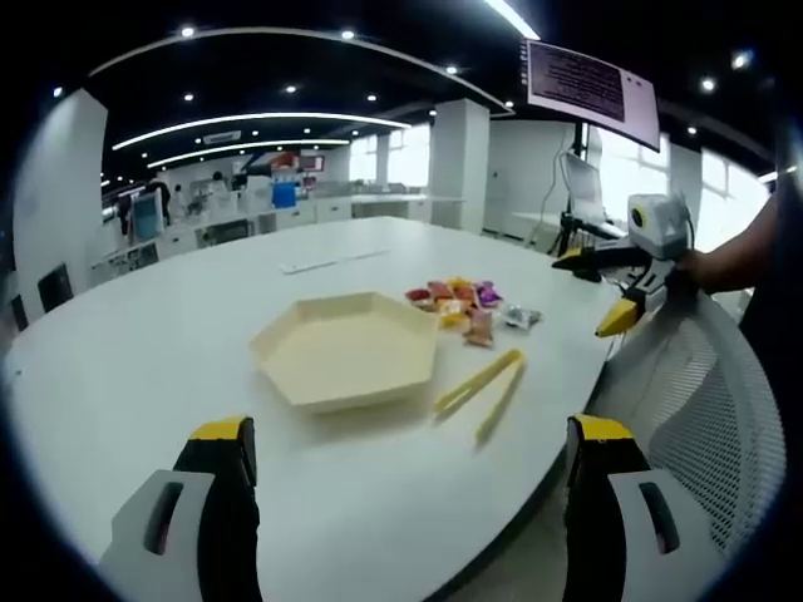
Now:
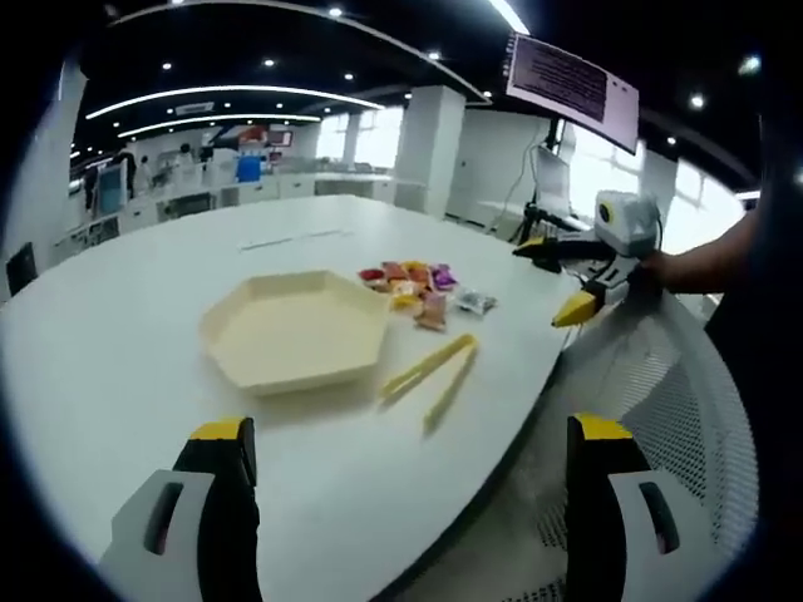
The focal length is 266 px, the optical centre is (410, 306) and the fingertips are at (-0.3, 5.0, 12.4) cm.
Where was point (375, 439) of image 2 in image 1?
[428, 453]
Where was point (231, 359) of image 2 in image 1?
[285, 378]
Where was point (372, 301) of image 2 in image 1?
[420, 321]
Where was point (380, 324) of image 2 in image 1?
[430, 342]
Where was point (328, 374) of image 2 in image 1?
[382, 391]
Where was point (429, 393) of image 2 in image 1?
[479, 408]
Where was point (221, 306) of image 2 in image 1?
[270, 330]
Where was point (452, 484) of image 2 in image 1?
[498, 496]
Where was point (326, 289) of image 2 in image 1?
[374, 310]
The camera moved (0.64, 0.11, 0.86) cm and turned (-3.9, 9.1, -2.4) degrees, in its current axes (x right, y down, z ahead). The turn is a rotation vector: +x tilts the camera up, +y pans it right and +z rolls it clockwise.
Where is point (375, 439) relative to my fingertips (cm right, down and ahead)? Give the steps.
Match in image 1: (428, 453)
Lens distortion: too large to triangulate
Depth by eye: about 18.6 cm
Right of the camera: about -2.7 cm
Down from the camera: about 10.3 cm
From the fingertips = (right, down, depth) - fingertips = (-2.7, 10.3, 18.6) - (-0.3, 5.0, 12.4) = (-2.4, 5.3, 6.2) cm
Between the fingers? no
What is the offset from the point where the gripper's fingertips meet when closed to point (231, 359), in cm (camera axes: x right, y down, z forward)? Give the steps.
Match in image 1: (285, 378)
Lens distortion: too large to triangulate
Depth by eye: about 21.5 cm
Right of the camera: about -17.7 cm
Down from the camera: about 5.3 cm
From the fingertips = (right, down, depth) - fingertips = (-17.7, 5.3, 21.5) - (-0.3, 5.0, 12.4) = (-17.4, 0.3, 9.1) cm
Between the fingers? no
